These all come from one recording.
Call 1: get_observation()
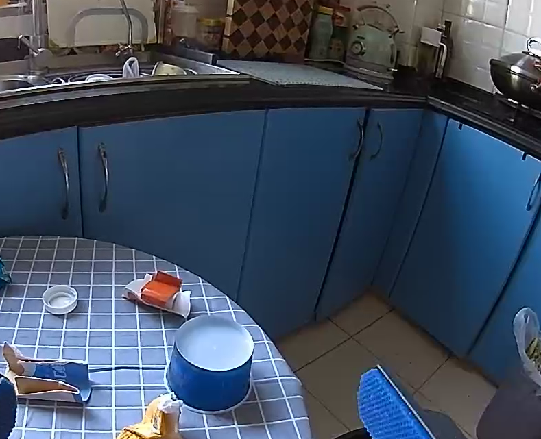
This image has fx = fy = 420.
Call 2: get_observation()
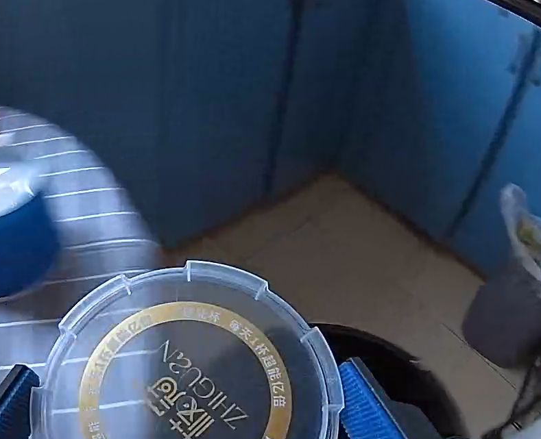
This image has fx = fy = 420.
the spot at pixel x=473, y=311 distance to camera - 0.999 metres
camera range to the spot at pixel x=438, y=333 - 1.003 metres
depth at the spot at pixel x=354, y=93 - 1.227 metres
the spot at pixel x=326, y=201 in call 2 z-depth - 1.305 metres
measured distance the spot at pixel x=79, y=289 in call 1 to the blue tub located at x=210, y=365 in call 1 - 0.212 metres
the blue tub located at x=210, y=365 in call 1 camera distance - 0.329 metres
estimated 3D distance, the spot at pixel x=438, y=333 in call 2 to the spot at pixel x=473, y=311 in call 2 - 0.112 metres
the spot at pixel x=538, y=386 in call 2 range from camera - 0.777 metres
